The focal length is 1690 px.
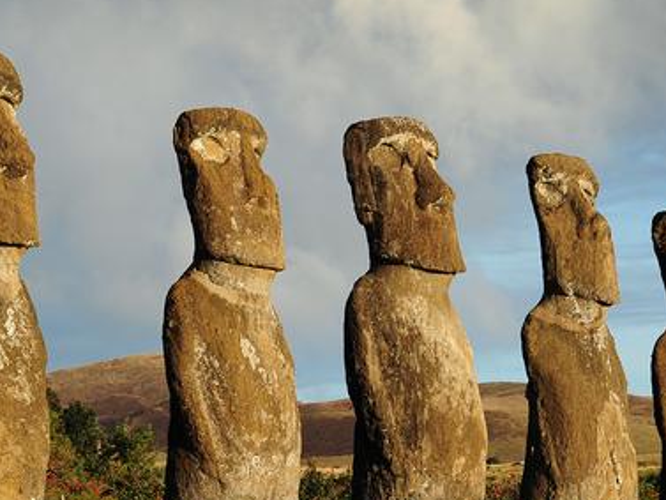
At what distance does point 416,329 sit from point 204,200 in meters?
2.67

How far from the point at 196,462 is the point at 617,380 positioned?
6.02 m

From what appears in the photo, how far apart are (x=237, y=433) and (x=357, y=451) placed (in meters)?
2.14

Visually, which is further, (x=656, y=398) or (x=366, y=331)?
(x=656, y=398)

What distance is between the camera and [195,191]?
16022 millimetres

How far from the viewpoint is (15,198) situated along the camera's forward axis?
46.4 ft

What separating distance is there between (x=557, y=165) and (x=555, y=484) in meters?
3.83

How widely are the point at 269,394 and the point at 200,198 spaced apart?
6.47 feet

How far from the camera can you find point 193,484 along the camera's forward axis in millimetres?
15292

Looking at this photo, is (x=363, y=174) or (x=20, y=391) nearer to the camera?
(x=20, y=391)

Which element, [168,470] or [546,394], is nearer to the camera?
[168,470]

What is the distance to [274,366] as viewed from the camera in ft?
51.6

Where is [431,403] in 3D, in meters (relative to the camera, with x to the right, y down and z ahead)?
(0.99, 1.53, 16.92)

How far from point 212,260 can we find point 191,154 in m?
1.06

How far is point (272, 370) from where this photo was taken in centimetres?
1568

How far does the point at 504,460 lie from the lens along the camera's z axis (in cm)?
7823

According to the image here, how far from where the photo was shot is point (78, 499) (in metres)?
32.1

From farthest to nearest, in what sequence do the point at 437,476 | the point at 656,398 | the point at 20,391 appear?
the point at 656,398, the point at 437,476, the point at 20,391

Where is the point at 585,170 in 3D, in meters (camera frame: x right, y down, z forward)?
(3.02, -0.95, 20.18)

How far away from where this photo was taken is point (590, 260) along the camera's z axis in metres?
19.6

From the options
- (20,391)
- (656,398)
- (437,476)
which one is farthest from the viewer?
(656,398)

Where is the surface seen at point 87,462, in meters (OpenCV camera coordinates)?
(-5.59, 4.83, 38.82)

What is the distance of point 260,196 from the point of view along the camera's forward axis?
53.0 ft
